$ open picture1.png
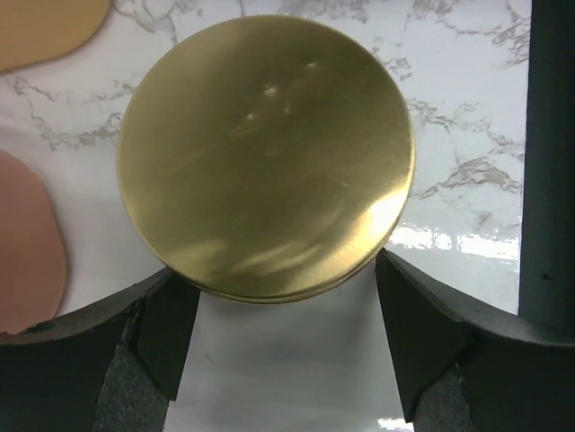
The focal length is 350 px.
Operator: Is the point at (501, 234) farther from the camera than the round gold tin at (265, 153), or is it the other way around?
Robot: the point at (501, 234)
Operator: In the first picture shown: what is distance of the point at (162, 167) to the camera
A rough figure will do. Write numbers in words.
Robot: nine centimetres
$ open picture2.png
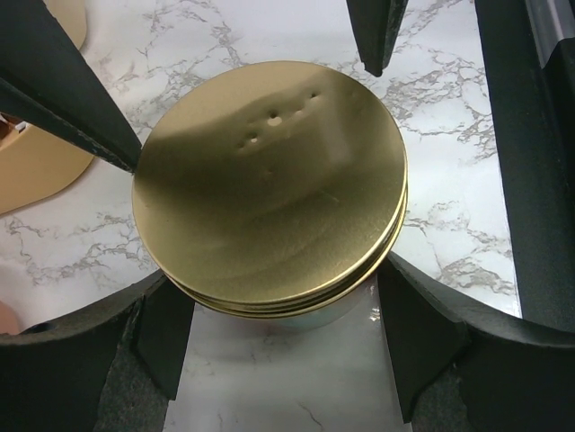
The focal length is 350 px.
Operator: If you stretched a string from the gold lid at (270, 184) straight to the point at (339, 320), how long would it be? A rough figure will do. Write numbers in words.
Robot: eight centimetres
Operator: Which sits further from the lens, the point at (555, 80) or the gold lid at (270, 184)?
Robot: the point at (555, 80)
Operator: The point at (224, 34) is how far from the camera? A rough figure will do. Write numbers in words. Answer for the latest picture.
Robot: twenty-three centimetres
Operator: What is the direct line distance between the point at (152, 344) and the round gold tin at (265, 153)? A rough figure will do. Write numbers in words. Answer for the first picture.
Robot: six centimetres
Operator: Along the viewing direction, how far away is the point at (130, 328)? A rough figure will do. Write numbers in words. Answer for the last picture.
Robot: eight centimetres
